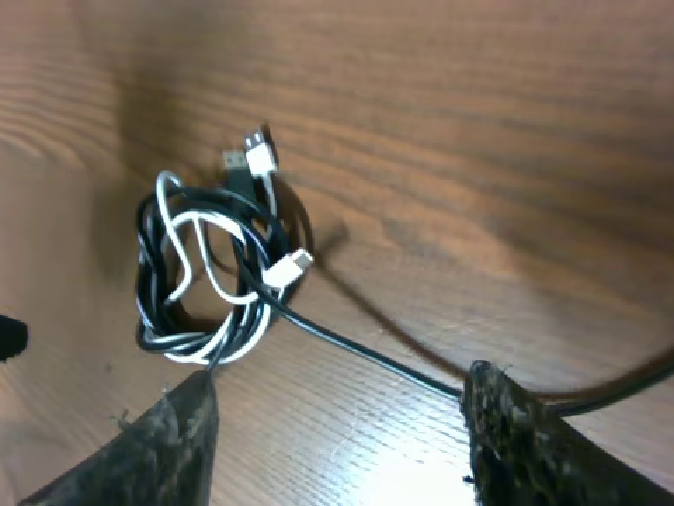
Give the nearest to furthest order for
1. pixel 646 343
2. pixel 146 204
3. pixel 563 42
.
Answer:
1. pixel 646 343
2. pixel 563 42
3. pixel 146 204

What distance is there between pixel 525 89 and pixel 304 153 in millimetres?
106

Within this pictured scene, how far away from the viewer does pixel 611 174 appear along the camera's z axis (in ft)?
0.55

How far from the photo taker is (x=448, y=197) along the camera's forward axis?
0.639ft

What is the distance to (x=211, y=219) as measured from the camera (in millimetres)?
226

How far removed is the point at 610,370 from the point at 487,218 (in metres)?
0.07

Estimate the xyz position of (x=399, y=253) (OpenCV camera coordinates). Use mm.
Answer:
(28, 0, 202)

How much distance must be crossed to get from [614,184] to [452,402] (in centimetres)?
10.2

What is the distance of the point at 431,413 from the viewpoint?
18.8cm

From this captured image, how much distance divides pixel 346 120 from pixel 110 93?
0.649 ft

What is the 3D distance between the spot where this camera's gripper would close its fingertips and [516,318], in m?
0.11

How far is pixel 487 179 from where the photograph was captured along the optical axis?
0.617ft

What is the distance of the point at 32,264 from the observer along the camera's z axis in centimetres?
34.2

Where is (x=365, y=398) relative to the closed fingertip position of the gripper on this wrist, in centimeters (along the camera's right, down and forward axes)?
(1.4, 3.0, 10.7)

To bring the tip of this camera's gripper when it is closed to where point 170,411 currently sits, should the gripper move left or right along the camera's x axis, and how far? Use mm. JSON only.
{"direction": "left", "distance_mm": 27}

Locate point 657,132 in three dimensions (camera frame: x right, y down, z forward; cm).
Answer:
(11.4, -4.2, 16.1)

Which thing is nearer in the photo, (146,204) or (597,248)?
(597,248)

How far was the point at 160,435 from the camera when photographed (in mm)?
70

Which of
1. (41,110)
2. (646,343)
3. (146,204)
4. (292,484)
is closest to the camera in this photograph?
(646,343)

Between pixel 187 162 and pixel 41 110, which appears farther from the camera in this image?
pixel 41 110

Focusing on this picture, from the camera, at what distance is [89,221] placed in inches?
12.36

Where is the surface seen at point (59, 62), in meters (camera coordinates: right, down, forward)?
(-0.222, -0.153, 0.358)

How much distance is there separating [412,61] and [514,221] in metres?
0.09

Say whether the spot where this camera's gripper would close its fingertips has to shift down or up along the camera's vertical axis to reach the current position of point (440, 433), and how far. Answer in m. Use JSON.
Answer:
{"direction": "down", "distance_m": 0.039}

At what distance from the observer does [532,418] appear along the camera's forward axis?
0.07m

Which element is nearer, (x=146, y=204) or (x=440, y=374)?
(x=440, y=374)

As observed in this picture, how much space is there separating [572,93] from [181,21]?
24.0 cm
